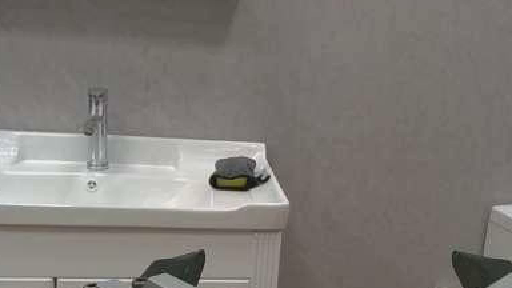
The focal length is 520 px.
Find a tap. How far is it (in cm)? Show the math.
Position in the image: (99, 96)
Endpoints: (94, 87), (96, 169)
Size in pixels = sqrt((96 - 94)**2 + (169 - 87)**2) = 82 px
Physical size ~ 19.3 cm
Depth = focal length * physical size / size in pixels = 520 * 19.3 / 82 = 122.4 cm
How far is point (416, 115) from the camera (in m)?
1.418
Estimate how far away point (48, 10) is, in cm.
120.1
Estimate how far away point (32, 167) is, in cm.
118.2
